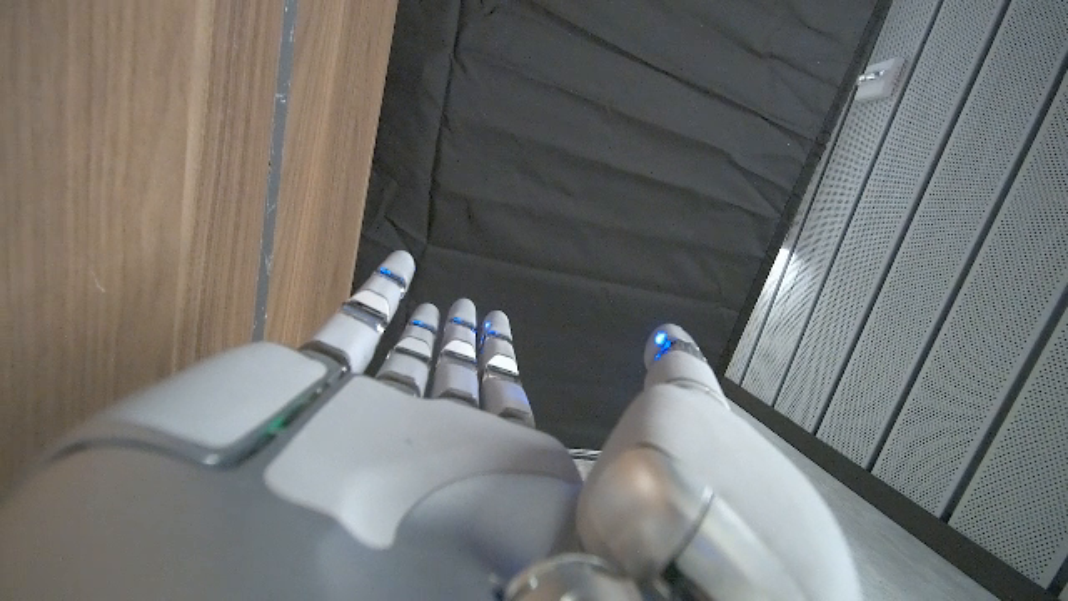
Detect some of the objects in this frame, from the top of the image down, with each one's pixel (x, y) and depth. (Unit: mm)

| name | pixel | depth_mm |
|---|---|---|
| perforated metal panel | [906, 24] | 1350 |
| perforated metal panel | [957, 44] | 1200 |
| brown wooden panel | [341, 50] | 346 |
| black fabric curtain | [594, 174] | 694 |
| perforated metal panel | [740, 359] | 1730 |

